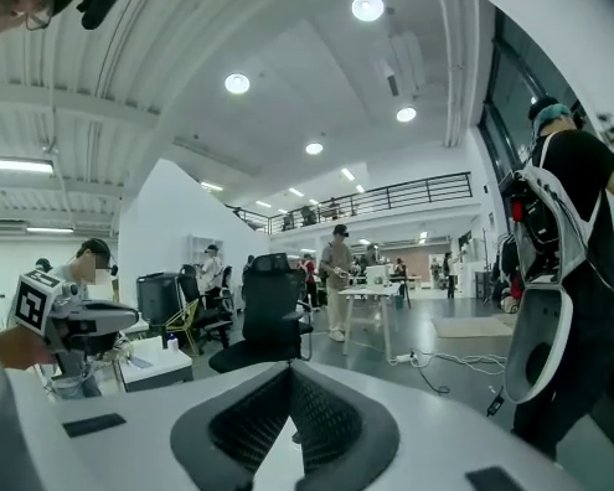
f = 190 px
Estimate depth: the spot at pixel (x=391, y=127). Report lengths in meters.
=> Somewhere near 5.354 m.
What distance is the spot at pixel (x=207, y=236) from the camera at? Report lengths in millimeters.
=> Looks like 3900 mm.
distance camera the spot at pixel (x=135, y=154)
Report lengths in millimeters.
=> 1640 mm or so.
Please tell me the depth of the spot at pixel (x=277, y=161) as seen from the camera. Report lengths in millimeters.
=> 7213 mm from the camera.
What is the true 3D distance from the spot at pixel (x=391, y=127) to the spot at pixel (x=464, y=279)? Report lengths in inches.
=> Close to 201.8 in.
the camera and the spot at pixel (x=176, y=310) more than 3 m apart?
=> nope
